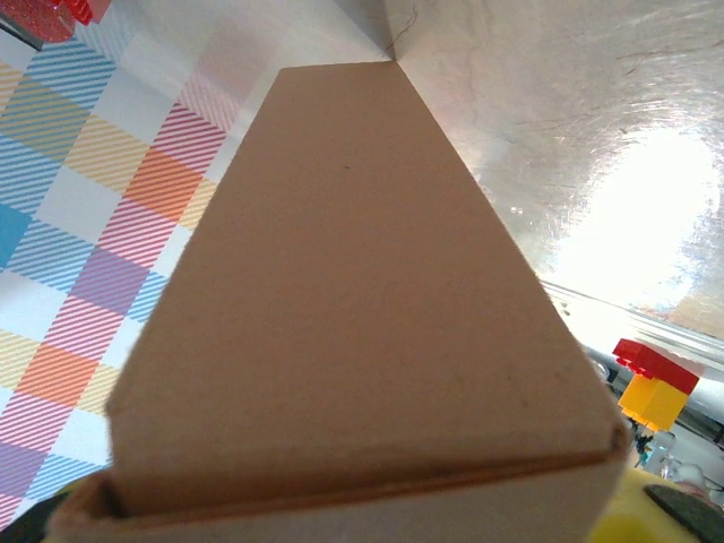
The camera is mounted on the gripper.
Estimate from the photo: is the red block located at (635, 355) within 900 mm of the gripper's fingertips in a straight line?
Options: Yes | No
Yes
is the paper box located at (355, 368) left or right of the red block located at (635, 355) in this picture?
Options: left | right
left
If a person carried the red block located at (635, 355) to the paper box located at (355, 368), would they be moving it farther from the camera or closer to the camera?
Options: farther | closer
closer
